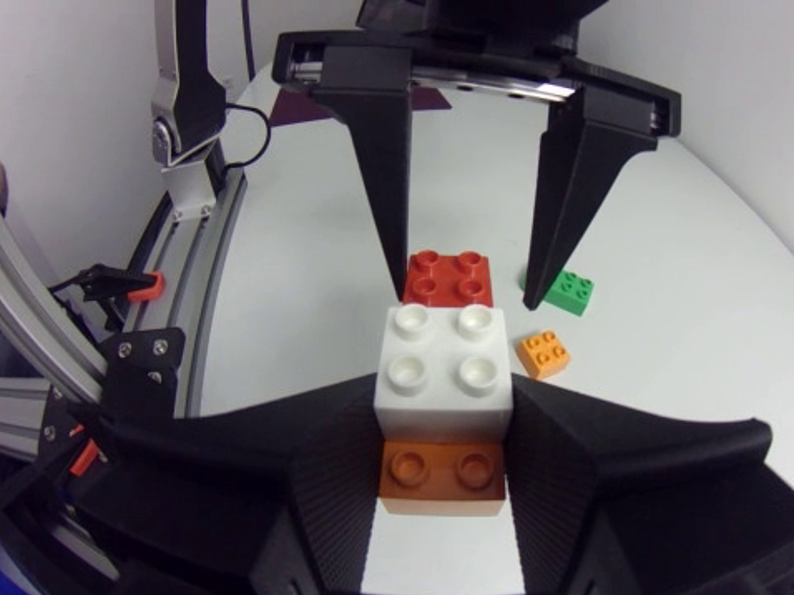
To reach the horizontal middle of the picture, the orange brick located at x=545, y=353 must slide left.
Relative to the small green brick located at x=572, y=291, the orange brick located at x=545, y=353 is, in the camera's directions, 3.9 centimetres to the left, 4.6 centimetres down and 5.3 centimetres back.
